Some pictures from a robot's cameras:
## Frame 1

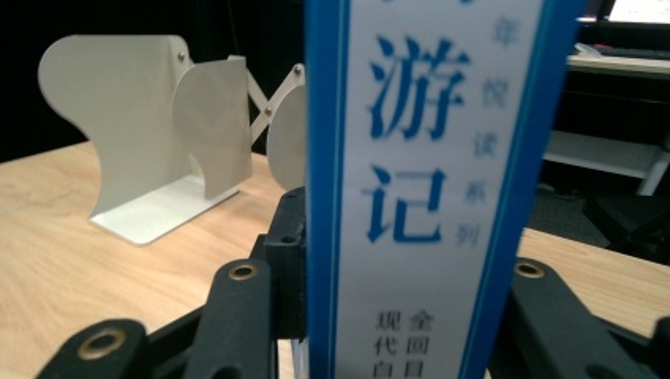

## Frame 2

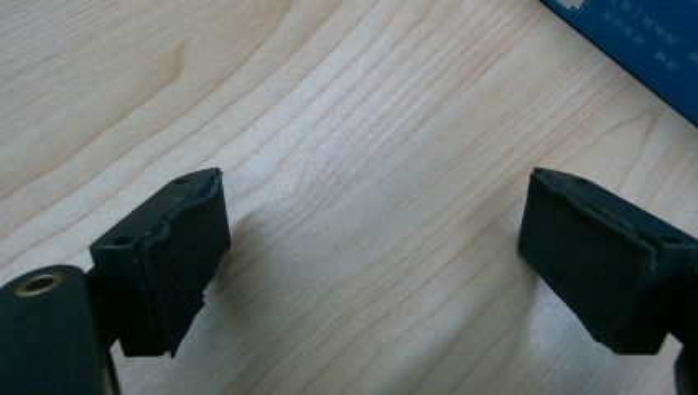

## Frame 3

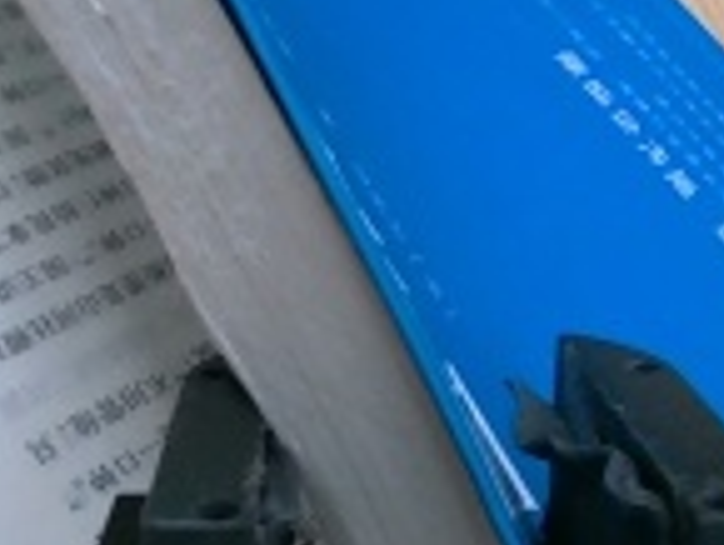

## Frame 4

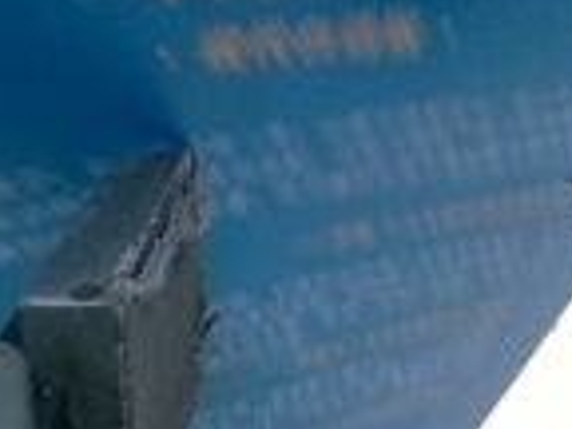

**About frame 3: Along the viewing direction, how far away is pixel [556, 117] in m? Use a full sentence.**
The camera sees pixel [556, 117] at a depth of 0.17 m.

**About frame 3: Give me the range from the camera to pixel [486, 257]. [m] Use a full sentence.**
The camera is separated from pixel [486, 257] by 0.14 m.

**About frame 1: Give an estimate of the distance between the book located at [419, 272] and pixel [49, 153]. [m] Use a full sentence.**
Between the book located at [419, 272] and pixel [49, 153], the distance is 0.62 m.

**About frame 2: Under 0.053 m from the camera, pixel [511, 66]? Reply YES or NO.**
NO.

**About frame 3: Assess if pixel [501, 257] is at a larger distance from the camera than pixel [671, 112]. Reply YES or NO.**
NO.

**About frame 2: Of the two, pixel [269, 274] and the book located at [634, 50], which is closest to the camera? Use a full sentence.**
Comparing pixel [269, 274] with the book located at [634, 50], the nearer to the camera is pixel [269, 274].

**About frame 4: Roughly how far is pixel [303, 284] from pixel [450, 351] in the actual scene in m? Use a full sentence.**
In the real scene, pixel [303, 284] and pixel [450, 351] are separated by 0.06 m, point to point.

